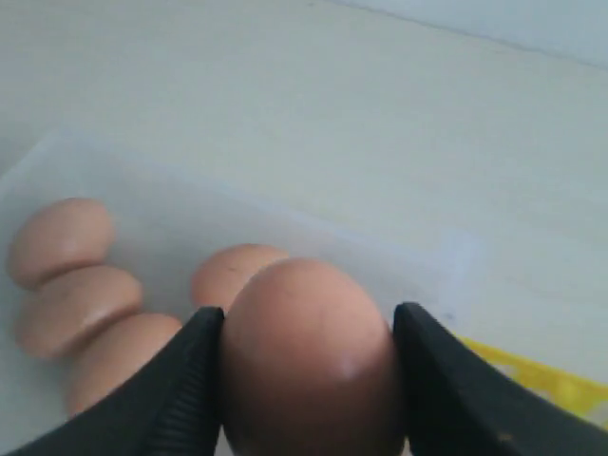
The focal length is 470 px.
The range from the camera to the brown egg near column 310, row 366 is 0.091 m.
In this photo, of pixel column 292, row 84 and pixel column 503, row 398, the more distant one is pixel column 292, row 84.
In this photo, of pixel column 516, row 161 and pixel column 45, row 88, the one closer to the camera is pixel column 516, row 161.
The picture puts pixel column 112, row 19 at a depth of 0.417 m.
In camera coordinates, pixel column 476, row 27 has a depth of 0.373 m.
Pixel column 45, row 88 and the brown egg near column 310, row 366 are 0.372 m apart.
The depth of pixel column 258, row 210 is 0.300 m.
